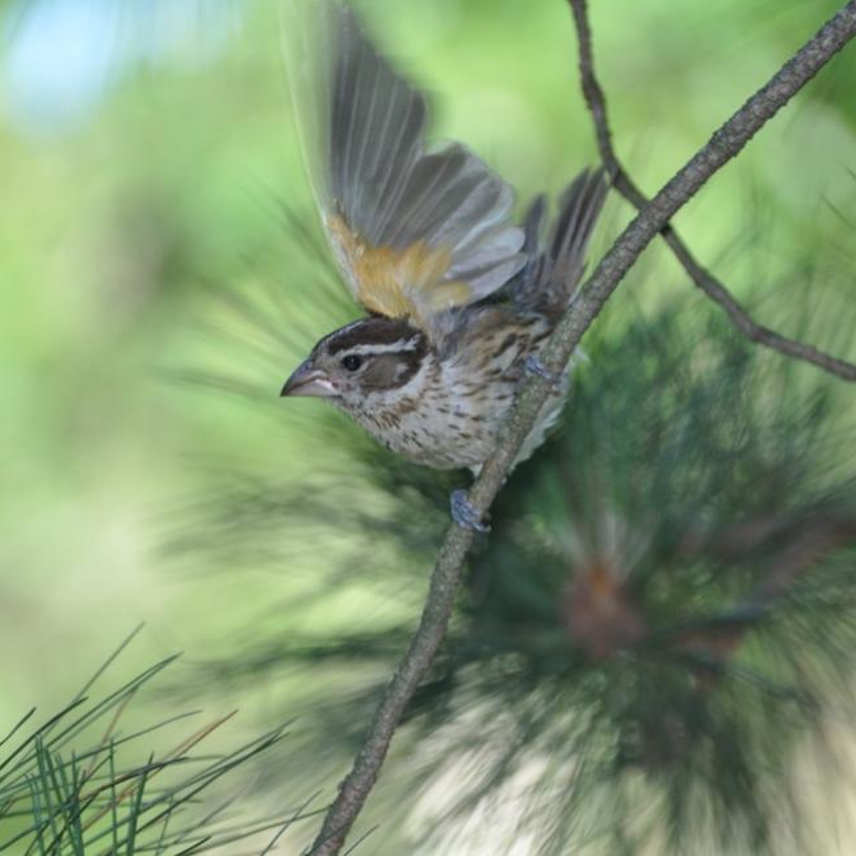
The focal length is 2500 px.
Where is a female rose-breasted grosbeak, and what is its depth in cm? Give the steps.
Location: (428, 268)
Edge pixels: (345, 8), (475, 520)
Apparent size = √((475 − 345)² + (520 − 8)²) = 528 px
Actual size ≈ 15.5 cm
Distance from the camera = focal length × actual size ÷ apparent size = 2500 × 15.5 ÷ 528 = 73.4 cm
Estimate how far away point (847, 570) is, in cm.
67.9
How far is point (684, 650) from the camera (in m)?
0.675
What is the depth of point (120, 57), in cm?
55.1
